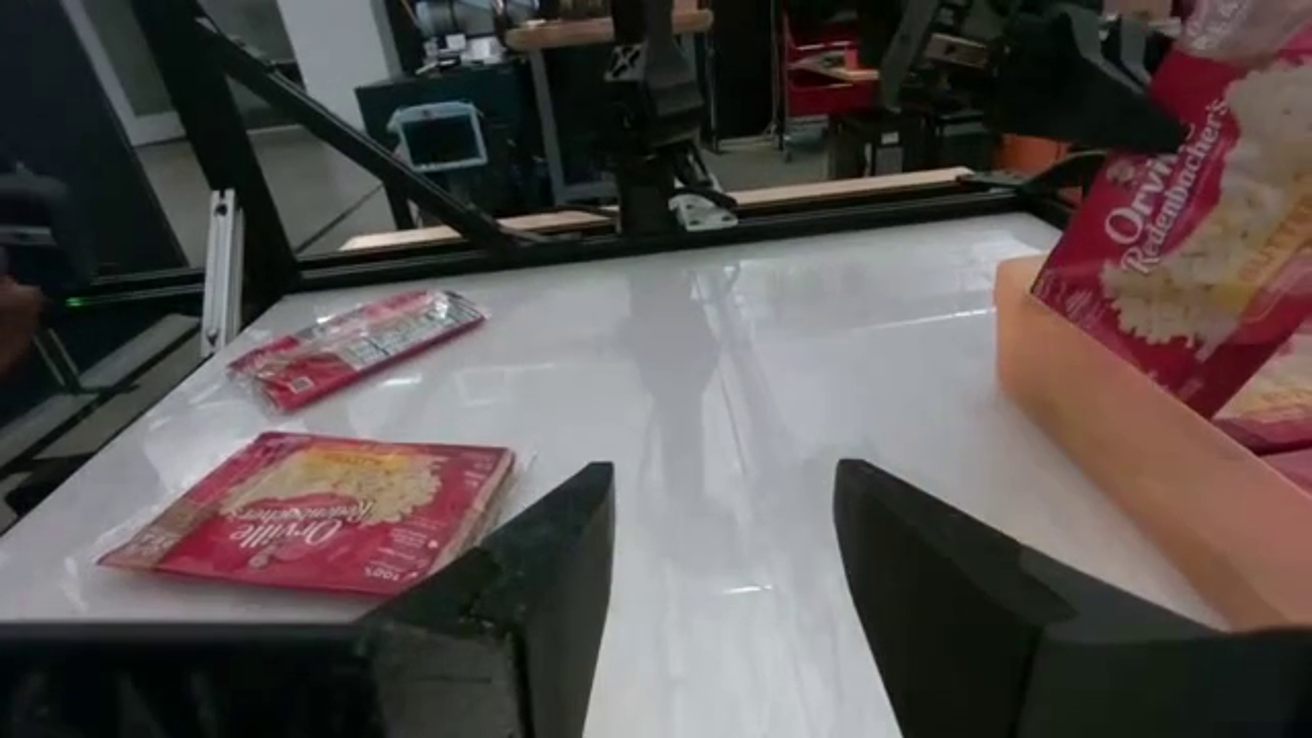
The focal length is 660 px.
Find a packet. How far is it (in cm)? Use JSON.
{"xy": [316, 359], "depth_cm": 46.0}
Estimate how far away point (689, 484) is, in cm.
33.1
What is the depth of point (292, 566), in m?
0.282
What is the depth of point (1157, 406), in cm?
25.3
